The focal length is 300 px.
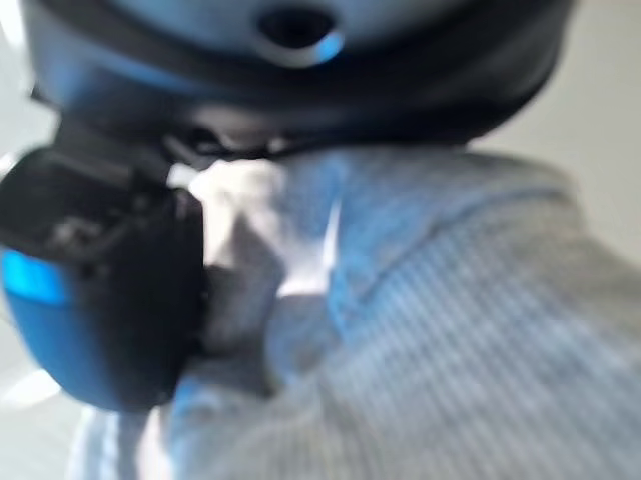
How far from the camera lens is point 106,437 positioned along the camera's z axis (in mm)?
81

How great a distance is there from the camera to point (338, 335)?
2.95 inches

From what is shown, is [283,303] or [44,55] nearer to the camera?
[44,55]

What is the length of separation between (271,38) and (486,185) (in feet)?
0.157

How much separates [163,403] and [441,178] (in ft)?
0.259

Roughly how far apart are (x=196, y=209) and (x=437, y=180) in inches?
1.98

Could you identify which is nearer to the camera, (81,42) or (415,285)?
(81,42)

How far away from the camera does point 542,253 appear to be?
0.065 metres

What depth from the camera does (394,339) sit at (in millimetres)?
68

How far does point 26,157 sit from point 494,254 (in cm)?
9.2

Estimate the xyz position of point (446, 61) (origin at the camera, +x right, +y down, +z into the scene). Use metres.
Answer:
(0.021, -0.031, 0.050)

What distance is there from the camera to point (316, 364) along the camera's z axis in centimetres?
7.4

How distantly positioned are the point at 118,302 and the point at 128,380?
0.065 ft

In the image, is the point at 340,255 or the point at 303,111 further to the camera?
the point at 340,255

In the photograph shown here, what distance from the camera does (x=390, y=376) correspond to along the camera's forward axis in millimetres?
61

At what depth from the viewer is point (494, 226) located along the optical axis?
6.1 centimetres

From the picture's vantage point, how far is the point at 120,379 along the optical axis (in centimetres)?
6.1

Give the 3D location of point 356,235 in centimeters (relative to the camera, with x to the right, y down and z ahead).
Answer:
(0.9, -0.4, 7.6)

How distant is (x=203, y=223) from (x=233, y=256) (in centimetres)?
1.0

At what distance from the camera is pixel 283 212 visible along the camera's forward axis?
0.075 m

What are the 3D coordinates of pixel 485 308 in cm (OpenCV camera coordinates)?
(3.3, 1.2, 6.1)
